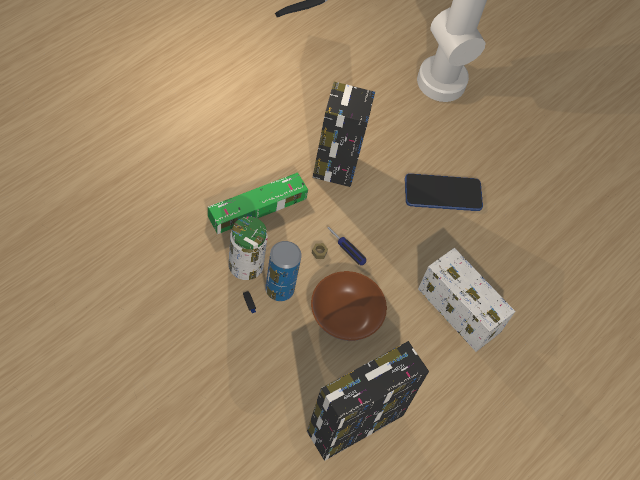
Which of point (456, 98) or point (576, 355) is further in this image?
point (456, 98)

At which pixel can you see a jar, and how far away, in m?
(247, 248), 1.580 m

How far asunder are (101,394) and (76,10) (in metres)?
0.853

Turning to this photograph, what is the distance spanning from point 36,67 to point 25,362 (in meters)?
0.634

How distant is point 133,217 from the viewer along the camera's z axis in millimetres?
1720

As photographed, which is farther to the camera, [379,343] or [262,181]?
[262,181]

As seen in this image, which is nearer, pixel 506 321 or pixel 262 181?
pixel 506 321

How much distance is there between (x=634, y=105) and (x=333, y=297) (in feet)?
2.703

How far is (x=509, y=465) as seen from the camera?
156.7 centimetres

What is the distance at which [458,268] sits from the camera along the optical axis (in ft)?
5.381

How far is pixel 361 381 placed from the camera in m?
1.391

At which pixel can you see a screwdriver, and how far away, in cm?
(350, 249), 171.9 cm

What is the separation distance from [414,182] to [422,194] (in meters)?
0.030

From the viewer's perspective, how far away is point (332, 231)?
174.1 cm

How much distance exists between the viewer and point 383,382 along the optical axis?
1.394 m

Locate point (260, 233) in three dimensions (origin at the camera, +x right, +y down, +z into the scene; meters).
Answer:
(-0.101, -0.011, 1.586)

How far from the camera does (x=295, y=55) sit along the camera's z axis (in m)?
1.957

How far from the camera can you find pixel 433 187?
1.821 m

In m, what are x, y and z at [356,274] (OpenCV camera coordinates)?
(0.066, 0.062, 1.671)
